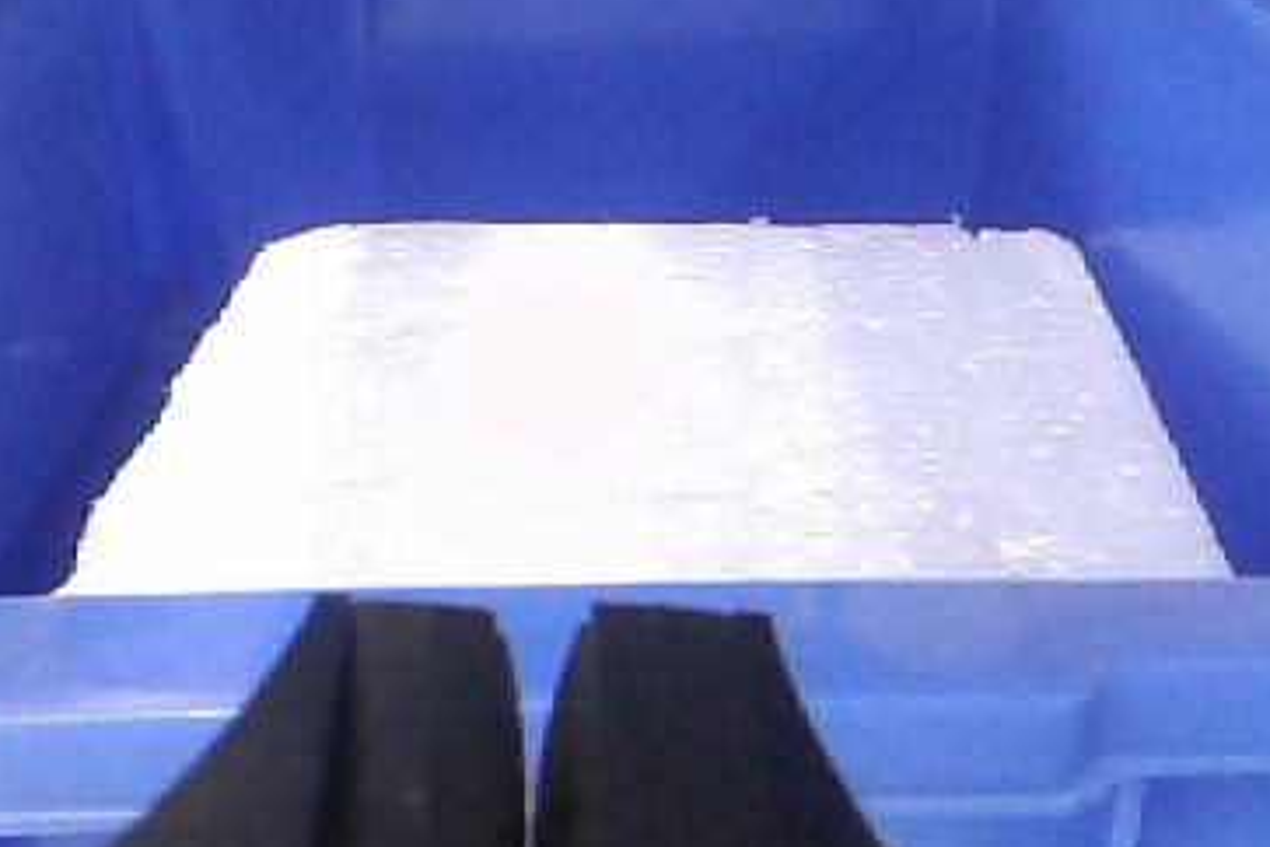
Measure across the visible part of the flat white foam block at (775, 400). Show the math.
True size ≈ 23.8 cm
Endpoints: (163, 409), (1150, 396)
Size in pixels = sqrt((1150 - 163)^2 + (409 - 396)^2) = 987 px
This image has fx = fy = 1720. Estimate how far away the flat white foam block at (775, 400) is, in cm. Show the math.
Distance = focal length * true size / size in pixels = 1720 * 23.8 / 987 = 41.5 cm
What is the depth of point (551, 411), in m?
0.420
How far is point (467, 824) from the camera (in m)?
0.095
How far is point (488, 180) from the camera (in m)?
0.640
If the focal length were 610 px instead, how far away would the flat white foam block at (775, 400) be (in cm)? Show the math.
Distance = focal length * true size / size in pixels = 610 * 23.8 / 987 = 14.7 cm
